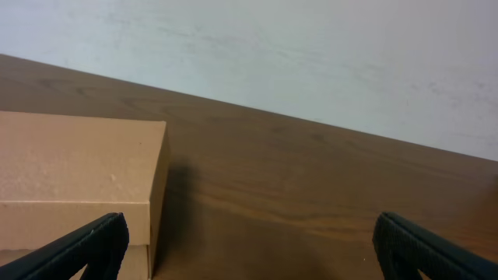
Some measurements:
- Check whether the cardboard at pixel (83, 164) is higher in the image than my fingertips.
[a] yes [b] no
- a
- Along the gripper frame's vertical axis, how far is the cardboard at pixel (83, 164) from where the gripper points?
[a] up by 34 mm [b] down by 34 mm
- b
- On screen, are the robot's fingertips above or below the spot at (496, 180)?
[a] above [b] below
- b
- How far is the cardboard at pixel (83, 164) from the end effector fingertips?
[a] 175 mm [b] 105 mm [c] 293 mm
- a
